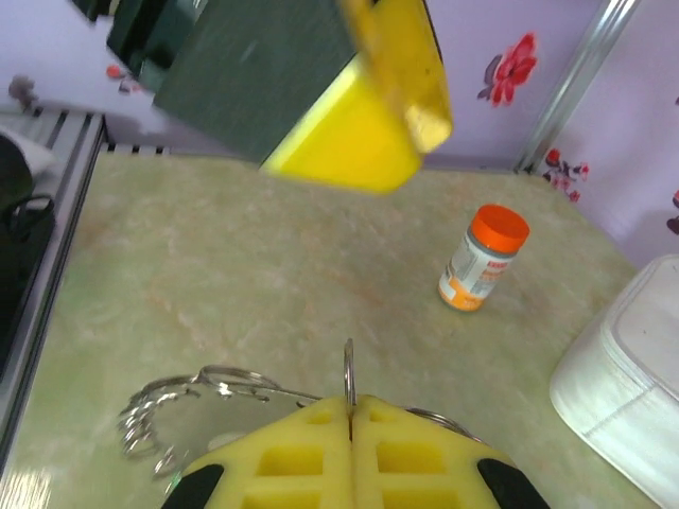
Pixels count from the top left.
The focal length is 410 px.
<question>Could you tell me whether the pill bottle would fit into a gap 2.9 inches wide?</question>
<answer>Yes.</answer>
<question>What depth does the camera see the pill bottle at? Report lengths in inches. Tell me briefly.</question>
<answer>14.8 inches from the camera.</answer>
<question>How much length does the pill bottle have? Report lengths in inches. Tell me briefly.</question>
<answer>Roughly 4.5 inches at its longest.</answer>
